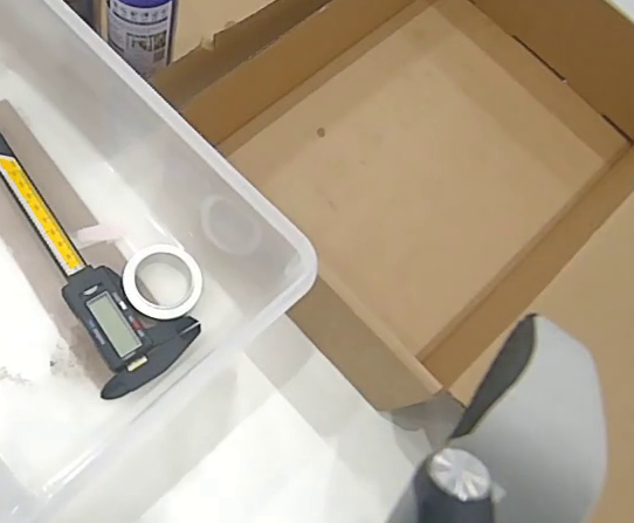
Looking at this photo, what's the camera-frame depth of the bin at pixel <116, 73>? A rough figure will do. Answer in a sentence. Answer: I'd estimate 288 millimeters.
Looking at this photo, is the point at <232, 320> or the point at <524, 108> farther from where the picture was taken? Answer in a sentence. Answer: The point at <524, 108> is deeper.
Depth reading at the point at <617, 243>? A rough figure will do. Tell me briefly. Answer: Roughly 383 millimeters.
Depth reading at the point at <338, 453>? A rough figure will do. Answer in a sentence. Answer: It's roughly 344 millimeters from the lens.
